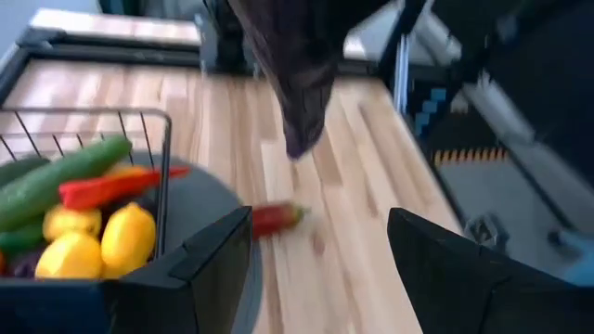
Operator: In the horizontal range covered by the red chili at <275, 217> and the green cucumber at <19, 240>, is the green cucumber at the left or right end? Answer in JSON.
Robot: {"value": "left"}
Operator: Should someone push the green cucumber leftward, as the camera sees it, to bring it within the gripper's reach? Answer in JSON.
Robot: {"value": "no"}
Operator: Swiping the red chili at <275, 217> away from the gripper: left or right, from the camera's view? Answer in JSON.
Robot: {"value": "left"}
